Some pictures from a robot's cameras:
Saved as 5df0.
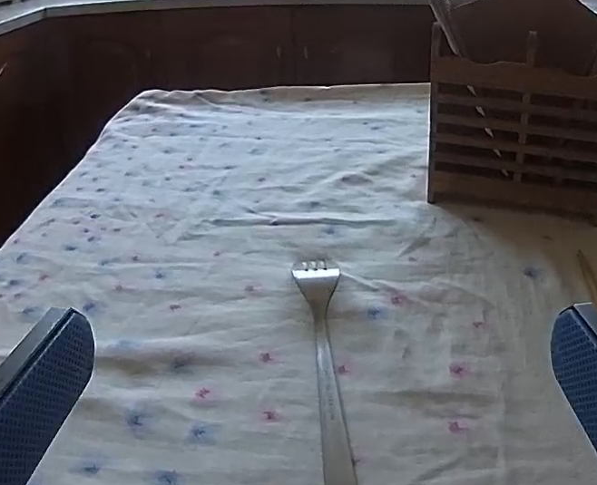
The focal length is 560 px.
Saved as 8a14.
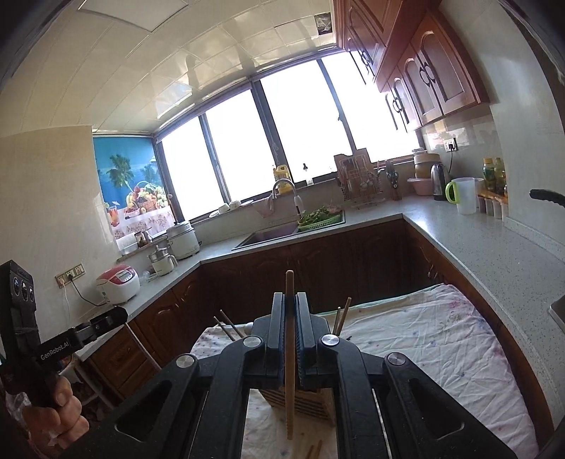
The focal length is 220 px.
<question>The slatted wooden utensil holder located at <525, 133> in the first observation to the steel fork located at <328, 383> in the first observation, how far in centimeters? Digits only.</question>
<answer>23.4</answer>
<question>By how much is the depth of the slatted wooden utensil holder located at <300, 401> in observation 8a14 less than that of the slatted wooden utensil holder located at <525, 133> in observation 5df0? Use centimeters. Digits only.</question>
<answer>10.9</answer>
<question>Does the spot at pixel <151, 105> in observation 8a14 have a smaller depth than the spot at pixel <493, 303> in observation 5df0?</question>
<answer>nope</answer>
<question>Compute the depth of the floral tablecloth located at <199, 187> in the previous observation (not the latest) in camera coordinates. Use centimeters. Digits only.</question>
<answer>46.1</answer>
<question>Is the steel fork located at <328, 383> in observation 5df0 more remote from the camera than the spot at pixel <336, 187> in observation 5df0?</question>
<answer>nope</answer>
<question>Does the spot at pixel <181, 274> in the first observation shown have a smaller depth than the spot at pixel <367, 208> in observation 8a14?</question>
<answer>yep</answer>
